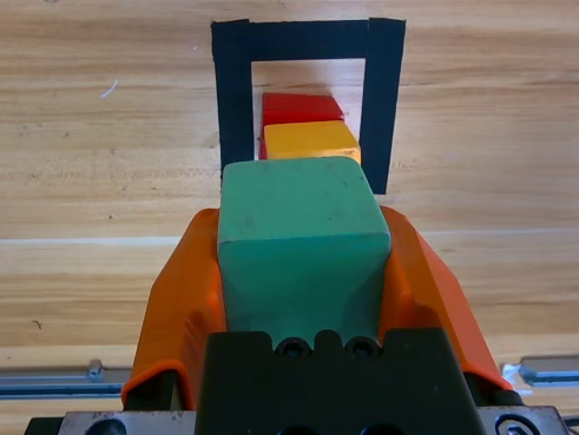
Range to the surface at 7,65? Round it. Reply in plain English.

Around 9 in.

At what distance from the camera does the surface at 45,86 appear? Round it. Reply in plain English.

About 10 in.

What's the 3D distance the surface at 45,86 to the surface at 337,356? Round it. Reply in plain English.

The distance is about 10 in.

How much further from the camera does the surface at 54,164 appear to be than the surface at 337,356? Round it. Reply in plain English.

by 8 in

